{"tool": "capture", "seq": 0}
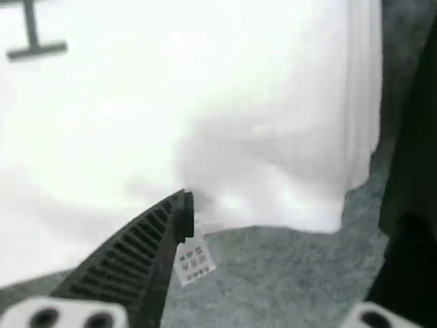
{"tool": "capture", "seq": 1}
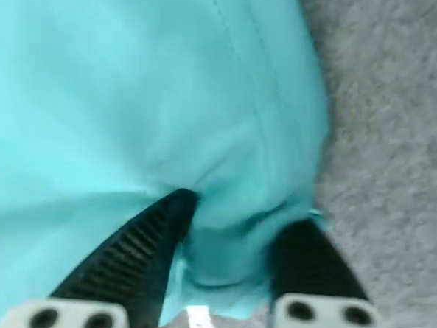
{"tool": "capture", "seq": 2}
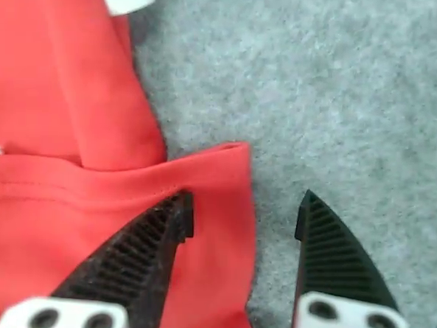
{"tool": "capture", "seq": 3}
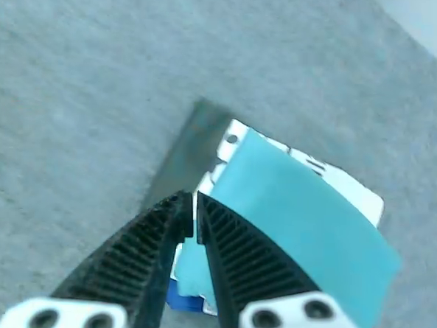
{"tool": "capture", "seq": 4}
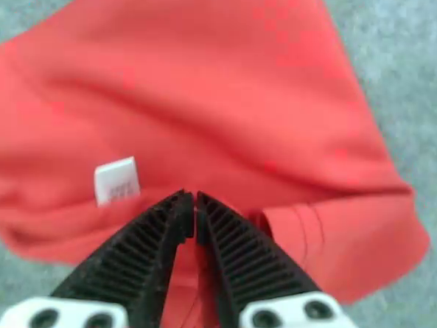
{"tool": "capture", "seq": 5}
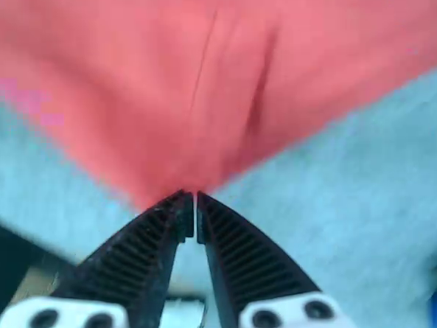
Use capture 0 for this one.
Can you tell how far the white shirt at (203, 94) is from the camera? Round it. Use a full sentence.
Looking through the camera, the white shirt at (203, 94) is about 0.11 m away.
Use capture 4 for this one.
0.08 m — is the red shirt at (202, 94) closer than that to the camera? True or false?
false
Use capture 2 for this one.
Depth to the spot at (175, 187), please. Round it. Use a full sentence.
The estimated depth of the spot at (175, 187) from the camera is 0.12 m.
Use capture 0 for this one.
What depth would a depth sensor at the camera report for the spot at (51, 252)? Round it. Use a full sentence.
The camera sees the spot at (51, 252) at a depth of 0.16 m.
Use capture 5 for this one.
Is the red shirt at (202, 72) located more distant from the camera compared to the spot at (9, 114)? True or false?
false
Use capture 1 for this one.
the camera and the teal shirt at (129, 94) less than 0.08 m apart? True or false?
false
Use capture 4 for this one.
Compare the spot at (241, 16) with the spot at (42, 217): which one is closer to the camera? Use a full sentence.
Looking at the spot at (241, 16) and the spot at (42, 217), the camera sits closer to the spot at (241, 16).
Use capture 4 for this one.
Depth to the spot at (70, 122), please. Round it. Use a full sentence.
The camera is separated from the spot at (70, 122) by 0.14 m.
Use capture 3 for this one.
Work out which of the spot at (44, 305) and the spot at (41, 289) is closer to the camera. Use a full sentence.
Of the spot at (44, 305) and the spot at (41, 289), the one in front from the camera's view is the spot at (44, 305).
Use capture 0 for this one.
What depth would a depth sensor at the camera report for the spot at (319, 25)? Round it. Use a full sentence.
The distance between the lens and the spot at (319, 25) is 0.10 m.
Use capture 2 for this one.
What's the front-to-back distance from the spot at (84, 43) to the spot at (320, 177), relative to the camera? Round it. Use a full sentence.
With the spot at (84, 43) set to zero depth, the spot at (320, 177) sits at 0.03 m.
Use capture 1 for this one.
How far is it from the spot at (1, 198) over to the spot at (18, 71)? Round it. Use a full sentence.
The direct distance between the spot at (1, 198) and the spot at (18, 71) works out to 0.05 m.
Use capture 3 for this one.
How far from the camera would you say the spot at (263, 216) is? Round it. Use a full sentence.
The depth of the spot at (263, 216) is 0.26 m.
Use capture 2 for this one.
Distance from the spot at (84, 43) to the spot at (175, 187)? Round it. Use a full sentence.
The vector from the spot at (175, 187) to the spot at (84, 43) has a length of 0.06 m.
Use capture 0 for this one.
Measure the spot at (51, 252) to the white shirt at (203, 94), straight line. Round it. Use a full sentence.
The distance of the spot at (51, 252) from the white shirt at (203, 94) is about 0.11 m.
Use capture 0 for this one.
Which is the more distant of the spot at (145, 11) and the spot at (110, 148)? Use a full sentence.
Checking the spot at (145, 11) against the spot at (110, 148), the farther from the camera turns out to be the spot at (110, 148).
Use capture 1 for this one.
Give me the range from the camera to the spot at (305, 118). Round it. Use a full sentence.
In camera coordinates, the spot at (305, 118) has a depth of 0.10 m.
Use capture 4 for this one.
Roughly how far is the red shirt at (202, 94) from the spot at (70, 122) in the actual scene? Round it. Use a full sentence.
In the real scene, the red shirt at (202, 94) and the spot at (70, 122) are separated by 0.06 m, point to point.
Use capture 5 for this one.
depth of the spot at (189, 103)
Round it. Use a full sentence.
The camera is separated from the spot at (189, 103) by 0.15 m.
